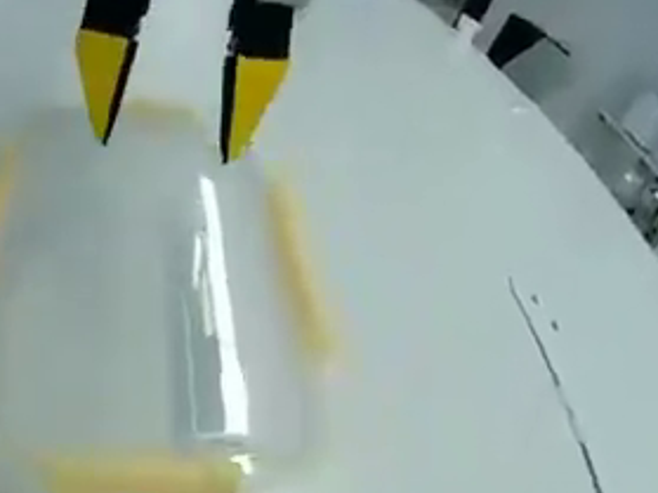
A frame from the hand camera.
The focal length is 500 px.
Q: In this picture, how far from the camera is the surface at (x=503, y=29)?
A: ~283.4 centimetres
Q: 20 centimetres: is the surface at (x=475, y=475) farther than that from the camera?
A: yes
Q: What's the distance to the surface at (x=359, y=237) from the camera position?
A: ~40.8 centimetres
